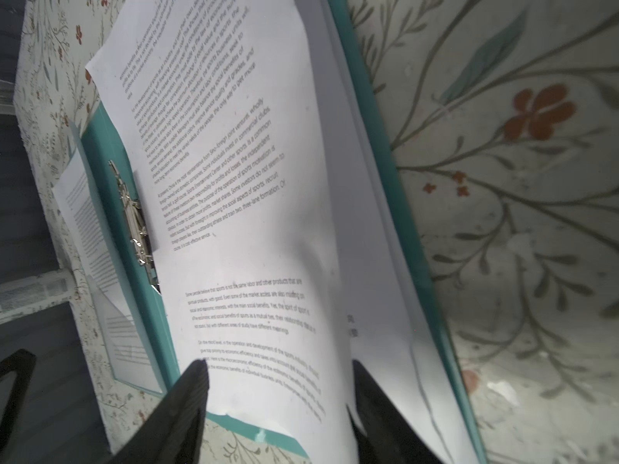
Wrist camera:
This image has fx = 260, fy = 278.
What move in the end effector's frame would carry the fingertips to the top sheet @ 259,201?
0.8 cm left, 3.2 cm up, 7.8 cm forward.
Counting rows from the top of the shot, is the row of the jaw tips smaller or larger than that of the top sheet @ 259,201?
Larger.
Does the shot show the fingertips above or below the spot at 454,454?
Above.
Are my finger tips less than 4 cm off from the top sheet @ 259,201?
No.
